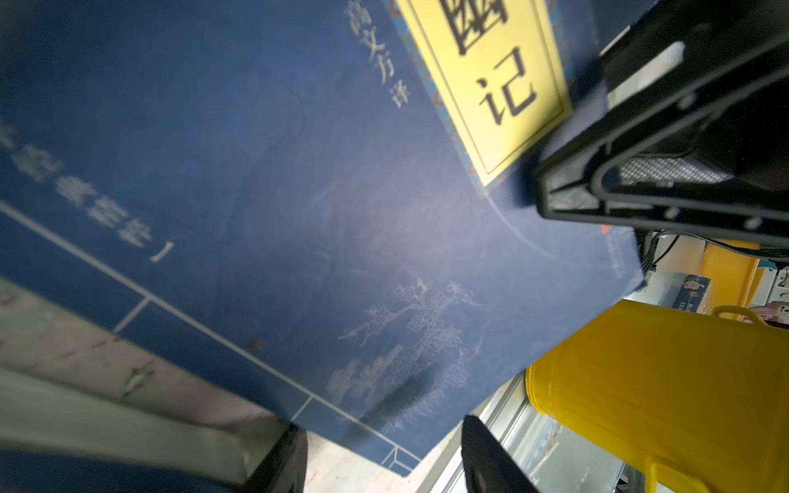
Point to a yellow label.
[492, 99]
